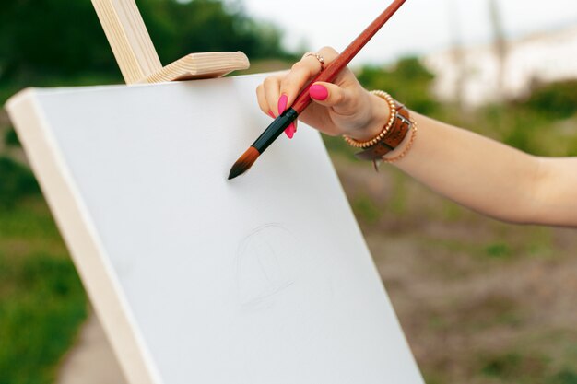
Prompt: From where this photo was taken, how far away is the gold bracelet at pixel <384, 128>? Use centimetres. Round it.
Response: 95 centimetres

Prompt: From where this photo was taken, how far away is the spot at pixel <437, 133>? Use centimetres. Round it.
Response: 98 centimetres

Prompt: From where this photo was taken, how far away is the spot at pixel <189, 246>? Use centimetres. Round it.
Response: 76 centimetres

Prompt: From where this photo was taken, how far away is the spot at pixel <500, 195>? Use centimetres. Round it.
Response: 100 centimetres

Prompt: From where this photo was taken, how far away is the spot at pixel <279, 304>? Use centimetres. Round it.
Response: 84 centimetres

